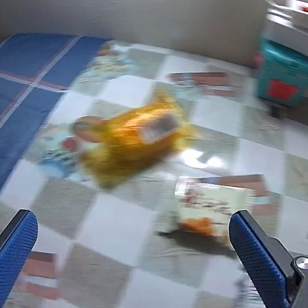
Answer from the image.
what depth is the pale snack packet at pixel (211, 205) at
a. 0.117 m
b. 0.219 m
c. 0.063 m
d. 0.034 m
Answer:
b.
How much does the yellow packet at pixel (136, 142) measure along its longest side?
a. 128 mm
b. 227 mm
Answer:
a.
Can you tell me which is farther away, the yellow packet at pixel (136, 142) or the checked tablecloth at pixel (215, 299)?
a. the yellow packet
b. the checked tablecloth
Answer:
a.
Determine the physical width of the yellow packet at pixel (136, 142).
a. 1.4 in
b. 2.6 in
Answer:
b.
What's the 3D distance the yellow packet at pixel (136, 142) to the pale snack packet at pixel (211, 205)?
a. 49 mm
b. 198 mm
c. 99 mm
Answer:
c.
